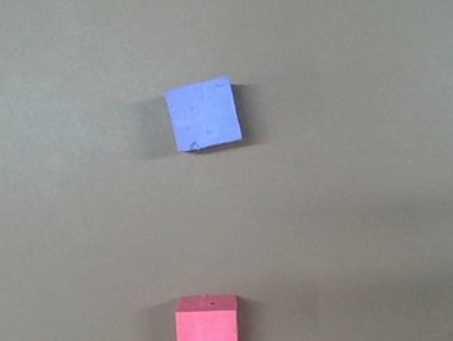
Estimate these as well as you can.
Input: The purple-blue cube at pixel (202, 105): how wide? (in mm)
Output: 60 mm
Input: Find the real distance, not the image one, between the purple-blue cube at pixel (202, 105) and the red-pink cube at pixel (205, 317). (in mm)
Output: 204 mm
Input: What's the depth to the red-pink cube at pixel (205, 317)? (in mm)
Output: 586 mm
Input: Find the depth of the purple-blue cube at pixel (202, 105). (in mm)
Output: 551 mm
